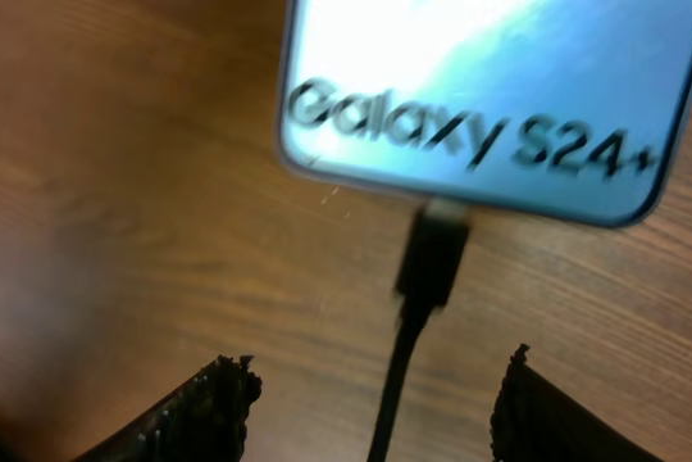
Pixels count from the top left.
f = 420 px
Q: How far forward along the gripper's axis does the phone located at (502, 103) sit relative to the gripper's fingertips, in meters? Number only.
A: 0.007
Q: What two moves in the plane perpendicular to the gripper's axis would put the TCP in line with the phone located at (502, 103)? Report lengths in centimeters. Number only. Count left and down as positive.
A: (-2.3, -6.0)
